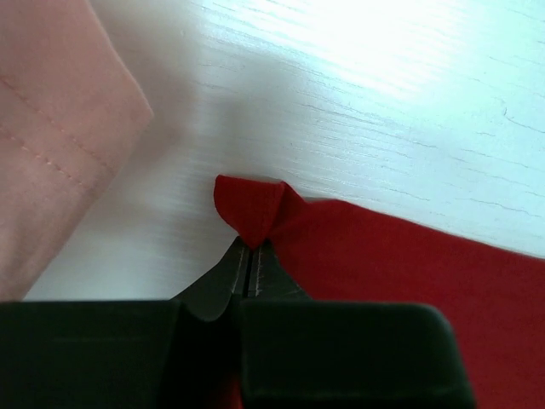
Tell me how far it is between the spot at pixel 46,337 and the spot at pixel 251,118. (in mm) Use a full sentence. In the real scene, the spot at pixel 46,337 and the spot at pixel 251,118 are separated by 109 millimetres, point to point.
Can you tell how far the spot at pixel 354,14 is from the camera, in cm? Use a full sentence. The spot at pixel 354,14 lies at roughly 11.5 centimetres from the camera.
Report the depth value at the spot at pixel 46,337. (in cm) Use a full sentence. The spot at pixel 46,337 appears at a camera distance of 3.2 centimetres.
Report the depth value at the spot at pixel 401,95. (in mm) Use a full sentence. The distance from the camera to the spot at pixel 401,95 is 126 millimetres.
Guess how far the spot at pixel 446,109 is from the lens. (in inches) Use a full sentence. The distance from the camera to the spot at pixel 446,109 is 5.0 inches.
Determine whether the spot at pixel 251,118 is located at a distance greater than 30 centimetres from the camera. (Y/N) N
